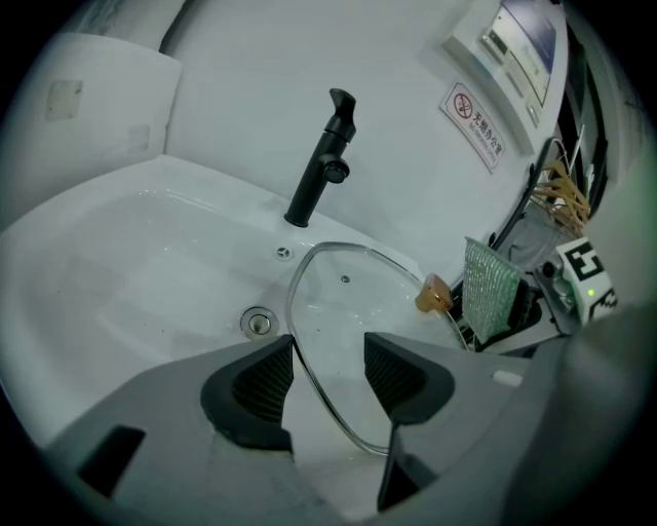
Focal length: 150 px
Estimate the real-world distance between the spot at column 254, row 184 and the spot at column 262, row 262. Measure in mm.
193 mm.
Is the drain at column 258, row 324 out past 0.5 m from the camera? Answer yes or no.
No.
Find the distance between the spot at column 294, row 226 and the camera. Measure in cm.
26.0 cm.
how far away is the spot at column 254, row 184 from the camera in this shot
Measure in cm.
30.8 cm.
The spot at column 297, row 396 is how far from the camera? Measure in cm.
18.7 cm.
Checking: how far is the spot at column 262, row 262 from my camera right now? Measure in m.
0.248 m.
